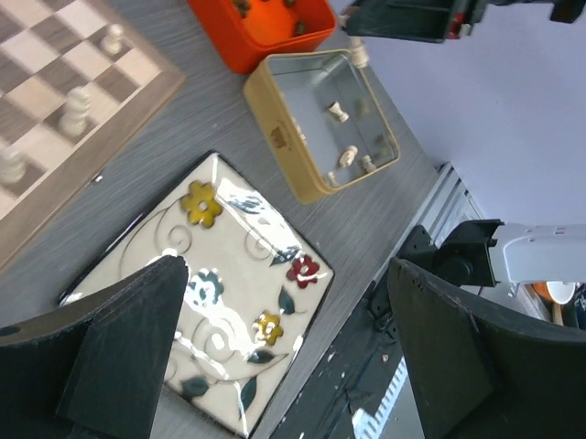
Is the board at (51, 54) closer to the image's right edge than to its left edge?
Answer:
No
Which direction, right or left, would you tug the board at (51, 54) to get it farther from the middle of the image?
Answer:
Left
